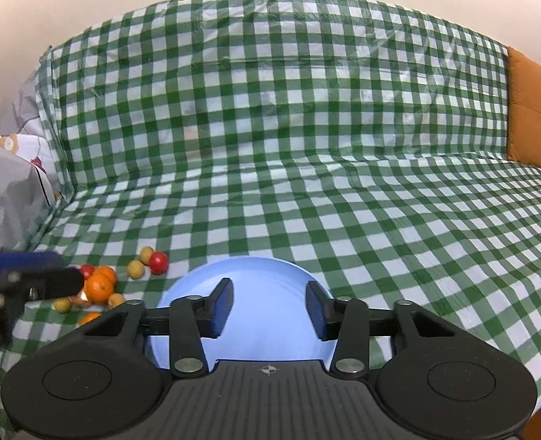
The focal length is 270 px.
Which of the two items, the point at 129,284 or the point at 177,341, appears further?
the point at 129,284

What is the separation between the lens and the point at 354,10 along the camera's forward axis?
0.516 m

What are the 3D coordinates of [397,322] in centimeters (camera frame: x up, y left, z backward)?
(-3.3, -4.2, -7.8)

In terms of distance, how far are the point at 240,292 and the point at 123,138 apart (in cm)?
48.0

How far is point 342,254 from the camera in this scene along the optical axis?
38.4 centimetres

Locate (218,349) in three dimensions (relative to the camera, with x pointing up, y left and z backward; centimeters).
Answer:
(-13.6, 5.4, -26.2)

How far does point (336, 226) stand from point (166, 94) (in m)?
0.456

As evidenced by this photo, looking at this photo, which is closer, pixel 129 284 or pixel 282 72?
pixel 129 284

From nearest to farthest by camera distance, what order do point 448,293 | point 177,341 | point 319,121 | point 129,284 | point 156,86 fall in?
point 177,341, point 448,293, point 129,284, point 156,86, point 319,121

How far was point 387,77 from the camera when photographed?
0.580 metres

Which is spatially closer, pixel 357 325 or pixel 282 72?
pixel 357 325

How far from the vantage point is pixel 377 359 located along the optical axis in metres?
0.233

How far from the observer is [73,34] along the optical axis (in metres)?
0.460

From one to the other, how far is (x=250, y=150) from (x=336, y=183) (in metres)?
0.223

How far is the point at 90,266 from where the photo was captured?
1.125 ft

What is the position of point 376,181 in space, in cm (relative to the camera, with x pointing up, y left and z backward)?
(8.1, -22.3, -54.6)

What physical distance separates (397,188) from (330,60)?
0.336 metres

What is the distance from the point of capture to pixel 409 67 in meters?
0.574

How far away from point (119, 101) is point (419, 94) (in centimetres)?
75.1

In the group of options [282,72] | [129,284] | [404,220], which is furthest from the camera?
[282,72]

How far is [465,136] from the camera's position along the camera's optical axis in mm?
654

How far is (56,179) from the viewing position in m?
0.504

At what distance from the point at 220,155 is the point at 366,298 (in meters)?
0.458
